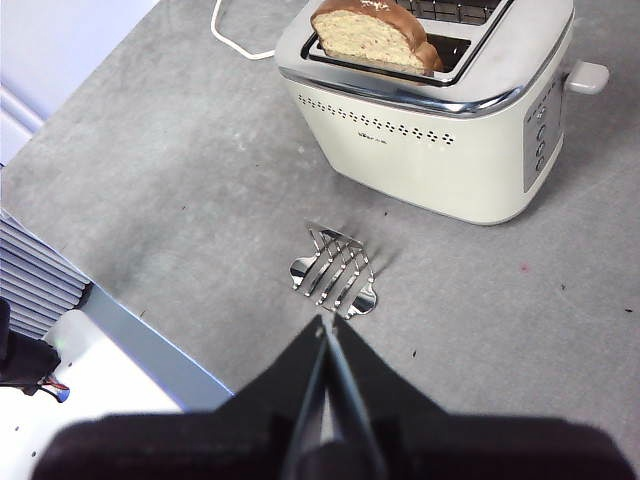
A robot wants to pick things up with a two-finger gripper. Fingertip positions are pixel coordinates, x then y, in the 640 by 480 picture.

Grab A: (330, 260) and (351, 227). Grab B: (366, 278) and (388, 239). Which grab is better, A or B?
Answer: A

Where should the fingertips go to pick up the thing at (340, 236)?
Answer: [[327, 251], [341, 231]]

